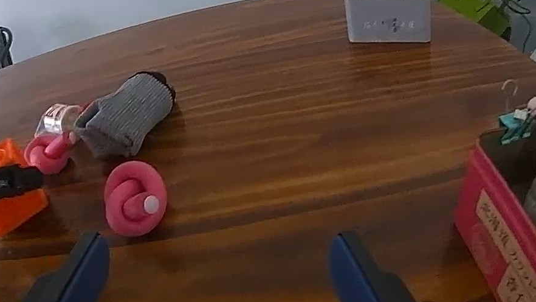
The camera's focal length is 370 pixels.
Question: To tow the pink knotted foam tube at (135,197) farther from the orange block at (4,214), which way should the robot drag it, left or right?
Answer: right

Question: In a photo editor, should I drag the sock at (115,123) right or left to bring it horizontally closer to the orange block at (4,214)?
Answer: left

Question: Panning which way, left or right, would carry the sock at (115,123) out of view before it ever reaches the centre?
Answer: right

